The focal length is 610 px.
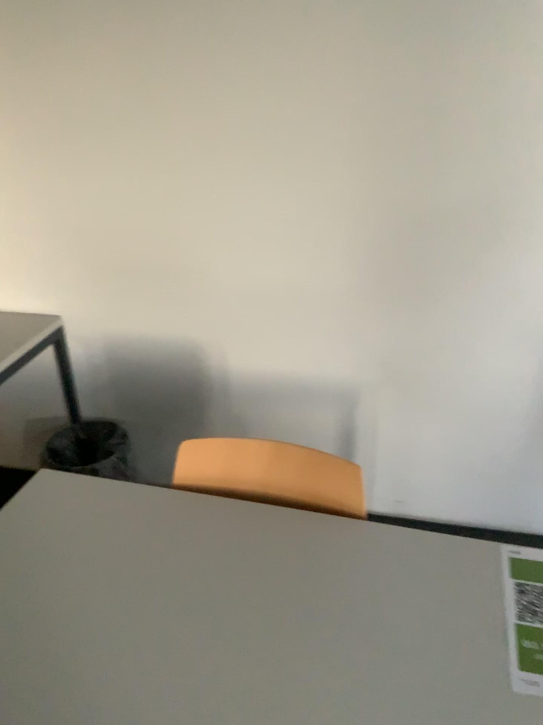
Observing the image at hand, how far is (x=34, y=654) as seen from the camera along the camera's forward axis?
0.93 metres

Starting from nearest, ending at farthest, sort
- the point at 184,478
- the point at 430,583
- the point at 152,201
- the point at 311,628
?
the point at 311,628 → the point at 430,583 → the point at 184,478 → the point at 152,201

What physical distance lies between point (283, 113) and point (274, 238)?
359 mm

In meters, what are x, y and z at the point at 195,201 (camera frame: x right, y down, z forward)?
(-0.23, -0.47, 1.87)

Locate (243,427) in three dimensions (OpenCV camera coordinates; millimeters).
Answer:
(-99, 267, 2215)

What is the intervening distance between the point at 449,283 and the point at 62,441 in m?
1.56

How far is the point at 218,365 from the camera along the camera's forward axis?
83.4 inches

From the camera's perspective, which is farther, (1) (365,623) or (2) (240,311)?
(2) (240,311)

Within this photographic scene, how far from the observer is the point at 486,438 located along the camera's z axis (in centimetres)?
201

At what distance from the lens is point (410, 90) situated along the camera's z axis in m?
1.60

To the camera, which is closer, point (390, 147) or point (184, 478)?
point (184, 478)

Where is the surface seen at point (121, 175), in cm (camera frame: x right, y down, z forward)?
(-46, -56, 188)

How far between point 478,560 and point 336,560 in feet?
0.81

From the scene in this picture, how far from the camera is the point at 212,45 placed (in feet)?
5.44

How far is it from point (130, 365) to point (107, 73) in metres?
0.96

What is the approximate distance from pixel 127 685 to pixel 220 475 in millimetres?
482

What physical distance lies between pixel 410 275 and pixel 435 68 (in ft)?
1.84

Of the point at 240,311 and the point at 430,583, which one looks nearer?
the point at 430,583

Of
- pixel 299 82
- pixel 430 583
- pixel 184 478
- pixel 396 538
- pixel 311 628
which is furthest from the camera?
pixel 299 82

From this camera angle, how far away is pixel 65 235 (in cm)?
203

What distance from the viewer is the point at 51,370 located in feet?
7.60

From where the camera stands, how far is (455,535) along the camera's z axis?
121cm

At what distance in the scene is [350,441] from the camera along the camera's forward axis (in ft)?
6.98
